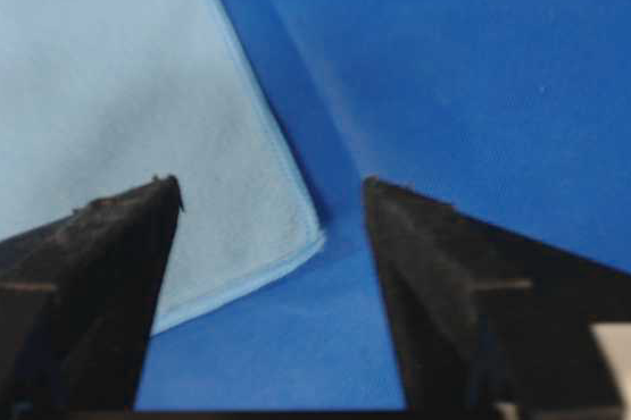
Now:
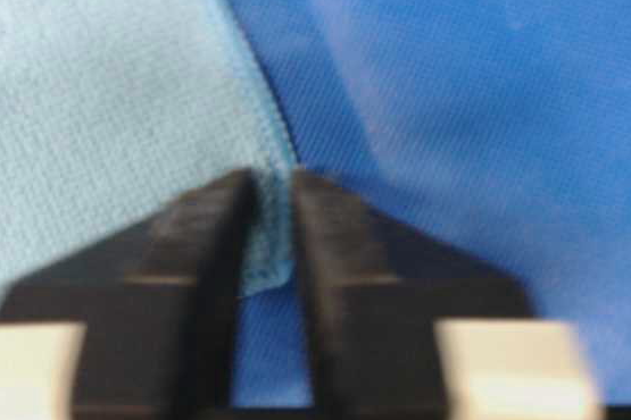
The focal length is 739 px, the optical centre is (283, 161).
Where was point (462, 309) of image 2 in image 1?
on the gripper
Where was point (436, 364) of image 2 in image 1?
on the gripper
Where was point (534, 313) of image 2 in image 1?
on the gripper
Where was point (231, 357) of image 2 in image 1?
on the gripper
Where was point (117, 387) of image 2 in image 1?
on the gripper
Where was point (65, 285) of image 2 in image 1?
on the gripper
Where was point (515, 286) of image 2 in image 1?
on the gripper
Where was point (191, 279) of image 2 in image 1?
on the gripper
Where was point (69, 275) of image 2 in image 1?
on the gripper
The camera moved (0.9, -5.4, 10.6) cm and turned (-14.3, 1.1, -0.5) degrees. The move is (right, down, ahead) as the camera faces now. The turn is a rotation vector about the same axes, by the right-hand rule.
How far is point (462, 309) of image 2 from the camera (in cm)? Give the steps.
Match in image 1: it moves with the camera, so can't triangulate
Depth ≈ 8.0 cm
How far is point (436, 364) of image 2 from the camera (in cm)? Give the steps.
Match in image 1: it moves with the camera, so can't triangulate
Depth ≈ 7.6 cm
